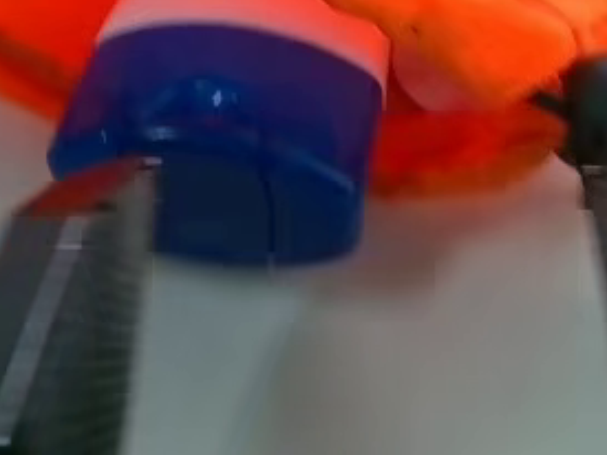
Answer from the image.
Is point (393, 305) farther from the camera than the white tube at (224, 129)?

yes

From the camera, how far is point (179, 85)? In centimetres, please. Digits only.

12.0

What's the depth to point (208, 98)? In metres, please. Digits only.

0.119

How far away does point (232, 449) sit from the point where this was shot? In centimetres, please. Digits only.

12.6

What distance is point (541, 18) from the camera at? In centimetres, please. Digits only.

11.3

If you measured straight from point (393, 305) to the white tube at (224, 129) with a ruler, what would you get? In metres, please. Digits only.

0.042

